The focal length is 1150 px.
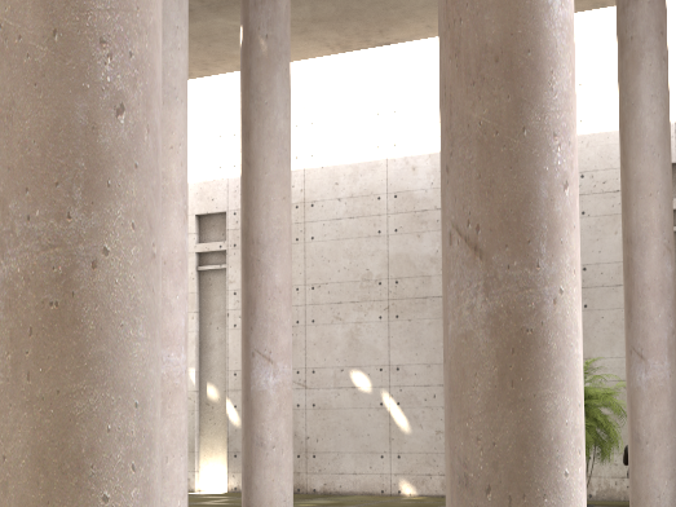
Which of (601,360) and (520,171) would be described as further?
(601,360)

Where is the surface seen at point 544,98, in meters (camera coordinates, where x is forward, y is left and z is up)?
(6.44, -1.15, 0.86)

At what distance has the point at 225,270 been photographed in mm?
30492

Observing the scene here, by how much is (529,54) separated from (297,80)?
946 inches

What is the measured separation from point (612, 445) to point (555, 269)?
64.4 ft

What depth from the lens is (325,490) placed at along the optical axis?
1105 inches

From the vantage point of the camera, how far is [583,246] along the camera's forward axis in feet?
84.7

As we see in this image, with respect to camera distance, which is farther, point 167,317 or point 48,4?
point 167,317

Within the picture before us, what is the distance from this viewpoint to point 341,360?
92.9ft

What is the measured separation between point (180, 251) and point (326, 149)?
1503cm

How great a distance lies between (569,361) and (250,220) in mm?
11912

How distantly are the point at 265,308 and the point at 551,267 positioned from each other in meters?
11.5

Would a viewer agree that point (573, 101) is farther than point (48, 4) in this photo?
Yes

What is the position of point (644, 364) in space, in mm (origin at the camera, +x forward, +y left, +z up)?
(17573, -4740, -1708)

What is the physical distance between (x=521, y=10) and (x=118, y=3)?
251 centimetres

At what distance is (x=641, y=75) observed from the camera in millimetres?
18193

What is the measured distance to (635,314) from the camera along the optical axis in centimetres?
1777

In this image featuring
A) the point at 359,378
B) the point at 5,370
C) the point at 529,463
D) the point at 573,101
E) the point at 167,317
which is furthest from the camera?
the point at 359,378

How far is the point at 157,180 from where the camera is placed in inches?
199

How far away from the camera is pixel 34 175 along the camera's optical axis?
4707 millimetres

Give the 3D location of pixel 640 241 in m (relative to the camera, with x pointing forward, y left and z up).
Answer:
(17.85, -4.72, 0.19)

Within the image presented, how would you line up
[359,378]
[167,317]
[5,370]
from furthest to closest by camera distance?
1. [359,378]
2. [167,317]
3. [5,370]

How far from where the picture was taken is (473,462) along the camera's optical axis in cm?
622
